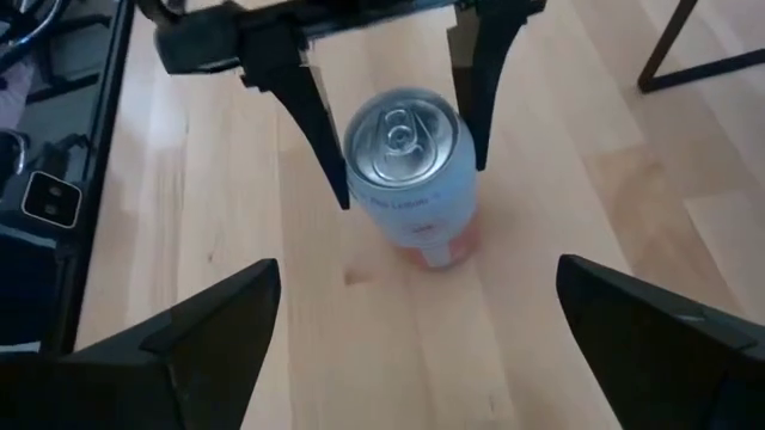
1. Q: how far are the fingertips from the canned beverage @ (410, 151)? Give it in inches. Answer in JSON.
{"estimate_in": 3.3}
